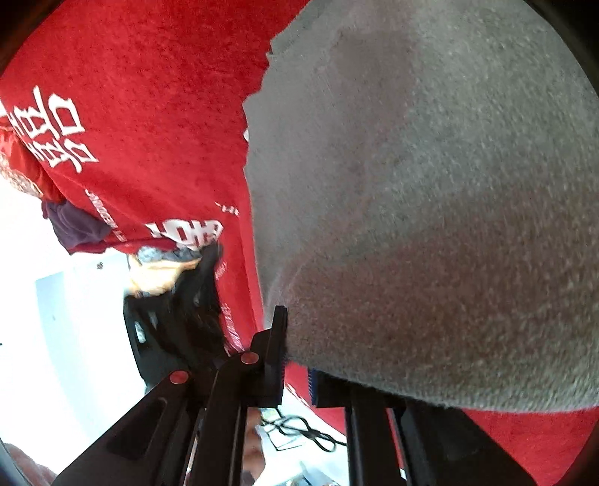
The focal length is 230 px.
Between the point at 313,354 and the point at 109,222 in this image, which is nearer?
the point at 313,354

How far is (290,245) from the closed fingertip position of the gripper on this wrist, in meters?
0.08

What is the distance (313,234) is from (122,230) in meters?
0.86

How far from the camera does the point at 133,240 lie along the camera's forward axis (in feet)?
2.55

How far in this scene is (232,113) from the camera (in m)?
0.27

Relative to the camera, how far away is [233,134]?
30.6cm

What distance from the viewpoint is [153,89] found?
0.20 meters

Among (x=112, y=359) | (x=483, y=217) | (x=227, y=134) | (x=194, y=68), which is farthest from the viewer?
(x=112, y=359)

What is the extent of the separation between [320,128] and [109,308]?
3.82 meters

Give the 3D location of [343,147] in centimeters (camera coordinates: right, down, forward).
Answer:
(2.7, -6.1, 11.9)

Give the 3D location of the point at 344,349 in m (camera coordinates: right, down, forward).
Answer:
(0.017, 0.033, 0.074)

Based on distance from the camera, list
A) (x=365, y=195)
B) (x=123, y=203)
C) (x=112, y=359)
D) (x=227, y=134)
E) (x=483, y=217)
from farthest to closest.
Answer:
(x=112, y=359)
(x=123, y=203)
(x=227, y=134)
(x=365, y=195)
(x=483, y=217)

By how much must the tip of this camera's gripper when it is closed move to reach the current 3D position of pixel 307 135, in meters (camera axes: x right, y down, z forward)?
(0.008, -0.122, 0.020)

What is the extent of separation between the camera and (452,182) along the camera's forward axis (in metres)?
0.07

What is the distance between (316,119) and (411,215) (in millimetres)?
99

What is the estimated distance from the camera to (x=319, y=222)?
0.490 ft

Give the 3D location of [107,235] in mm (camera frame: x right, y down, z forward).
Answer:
(-719, -72, 667)

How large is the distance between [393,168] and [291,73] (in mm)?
144

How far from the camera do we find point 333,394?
0.07 meters

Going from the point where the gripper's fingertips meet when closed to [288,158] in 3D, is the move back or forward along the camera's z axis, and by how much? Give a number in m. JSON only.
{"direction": "forward", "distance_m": 0.050}

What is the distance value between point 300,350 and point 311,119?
0.478ft

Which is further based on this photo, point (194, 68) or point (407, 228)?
point (194, 68)

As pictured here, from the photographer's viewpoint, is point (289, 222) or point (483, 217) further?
point (289, 222)

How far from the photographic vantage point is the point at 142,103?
0.21m

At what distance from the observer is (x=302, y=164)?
6.34 inches

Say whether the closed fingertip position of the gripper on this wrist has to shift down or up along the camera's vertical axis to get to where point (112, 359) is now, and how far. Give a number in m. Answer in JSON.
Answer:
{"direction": "down", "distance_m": 1.406}

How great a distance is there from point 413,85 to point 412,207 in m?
0.05
